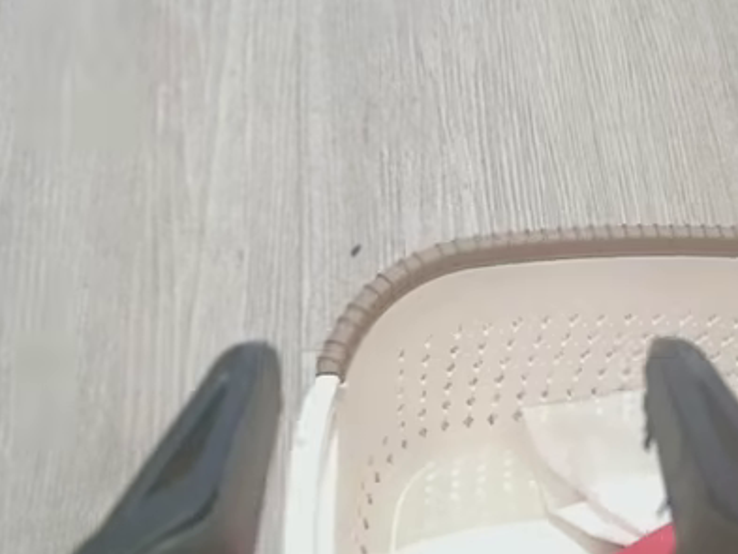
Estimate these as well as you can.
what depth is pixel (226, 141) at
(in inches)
22.2 inches
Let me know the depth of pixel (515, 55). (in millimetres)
605 millimetres
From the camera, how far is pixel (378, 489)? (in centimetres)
43.9 centimetres
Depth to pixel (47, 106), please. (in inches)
22.6 inches
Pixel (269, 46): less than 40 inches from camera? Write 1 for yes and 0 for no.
1
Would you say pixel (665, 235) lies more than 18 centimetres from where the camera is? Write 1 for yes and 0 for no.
1
